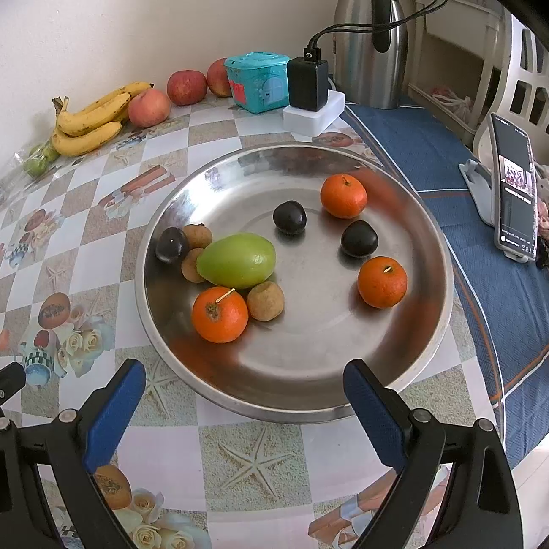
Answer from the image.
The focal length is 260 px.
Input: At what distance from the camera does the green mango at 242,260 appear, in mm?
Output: Maybe 165 millimetres.
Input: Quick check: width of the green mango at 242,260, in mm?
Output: Just about 37 millimetres.
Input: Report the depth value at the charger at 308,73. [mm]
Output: I'd estimate 205 millimetres.
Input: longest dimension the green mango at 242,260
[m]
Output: Roughly 0.053 metres at its longest.
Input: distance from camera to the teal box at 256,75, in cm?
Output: That's 25.4 centimetres.
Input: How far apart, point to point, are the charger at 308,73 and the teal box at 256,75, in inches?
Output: Best guess: 3.3 inches.
